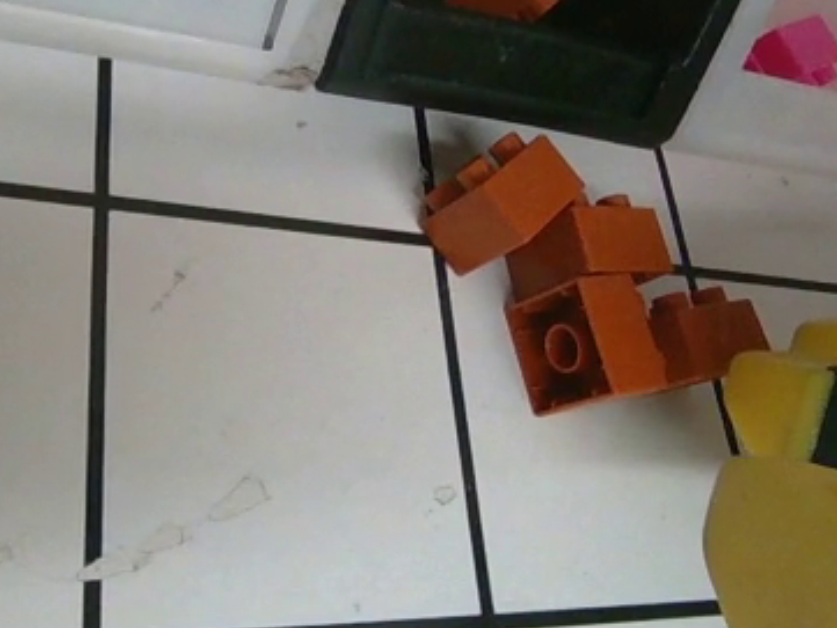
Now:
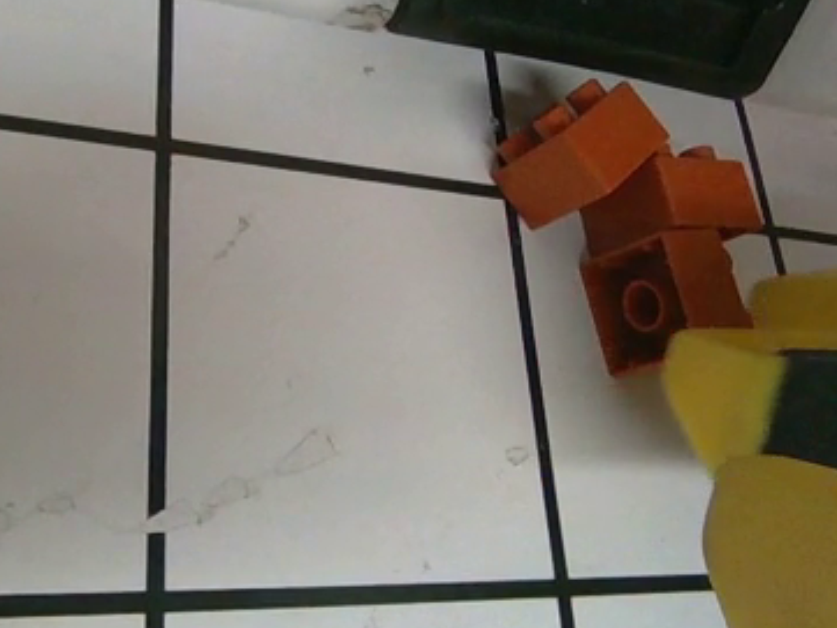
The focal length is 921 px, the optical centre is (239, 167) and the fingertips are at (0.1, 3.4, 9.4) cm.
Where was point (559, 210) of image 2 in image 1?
[484, 257]
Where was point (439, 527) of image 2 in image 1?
[369, 567]
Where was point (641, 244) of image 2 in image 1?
[559, 289]
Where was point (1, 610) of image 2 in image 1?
out of view
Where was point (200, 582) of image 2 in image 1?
out of view
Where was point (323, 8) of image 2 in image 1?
[253, 69]
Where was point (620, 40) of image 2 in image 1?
[537, 95]
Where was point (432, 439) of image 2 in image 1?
[362, 481]
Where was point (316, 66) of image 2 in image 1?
[249, 123]
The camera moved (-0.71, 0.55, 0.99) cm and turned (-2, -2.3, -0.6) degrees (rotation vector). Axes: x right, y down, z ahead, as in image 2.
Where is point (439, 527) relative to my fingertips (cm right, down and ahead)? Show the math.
Same point in image 1: (369, 567)
Lens distortion: small
With the camera's turn undone = (369, 567) rotated by (2, 2.3, 0.6) degrees = (401, 533)
Parallax in x = 401 - 439 = -38 px
Pixels from centre = 401 - 239 = 162 px
Depth = (focal length * move right - pixels from centre * move ahead) / parallax = (921 * (-0.71) - 162 * 0.99) / (-38) = (-653.91 - 160.38) / (-38) = -814.29 / (-38) = 21.4 cm
Right of the camera = (x - centre x) * depth / focal length = (439 - 239) * 21.4 / 921 = 4.6 cm
Down from the camera = (y - centre y) * depth / focal length = (527 - 167) * 21.4 / 921 = 8.4 cm
From the fingertips = (right, down, depth) - fingertips = (4.6, 8.4, 21.4) - (0.1, 3.4, 9.4) = (4.5, 5.0, 12.0) cm
If I closed now, would that point be between the fingertips? no
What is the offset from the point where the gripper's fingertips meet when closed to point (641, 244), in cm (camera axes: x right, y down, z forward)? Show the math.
Same point in image 1: (559, 289)
Lens distortion: small
With the camera's turn undone = (559, 289) rotated by (2, 2.3, 0.6) degrees = (598, 262)
Parallax in x = 598 - 641 = -43 px
Pixels from centre = 598 - 239 = 359 px
Depth = (focal length * move right - pixels from centre * move ahead) / parallax = (921 * (-0.71) - 359 * 0.99) / (-43) = (-653.91 - 355.41) / (-43) = -1009.32 / (-43) = 23.5 cm
Right of the camera = (x - centre x) * depth / focal length = (641 - 239) * 23.5 / 921 = 10.3 cm
Down from the camera = (y - centre y) * depth / focal length = (244 - 167) * 23.5 / 921 = 2.0 cm
From the fingertips = (right, down, depth) - fingertips = (10.3, 2.0, 23.5) - (0.1, 3.4, 9.4) = (10.2, -1.4, 14.1) cm
If I closed now, would that point be between the fingertips? no
